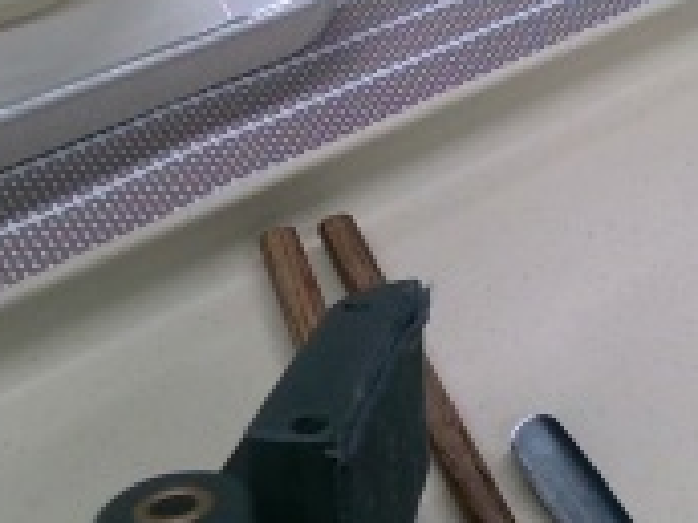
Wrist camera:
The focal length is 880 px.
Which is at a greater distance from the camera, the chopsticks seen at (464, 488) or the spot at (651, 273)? Farther: the spot at (651, 273)
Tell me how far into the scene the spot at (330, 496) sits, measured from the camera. Roughly 7.1 centimeters.
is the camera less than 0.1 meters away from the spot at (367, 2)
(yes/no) no
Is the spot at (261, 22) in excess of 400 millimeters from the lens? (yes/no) no
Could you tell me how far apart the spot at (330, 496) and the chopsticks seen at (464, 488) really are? About 6.5 centimeters.
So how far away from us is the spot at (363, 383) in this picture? Roughly 8.0 centimeters from the viewpoint.
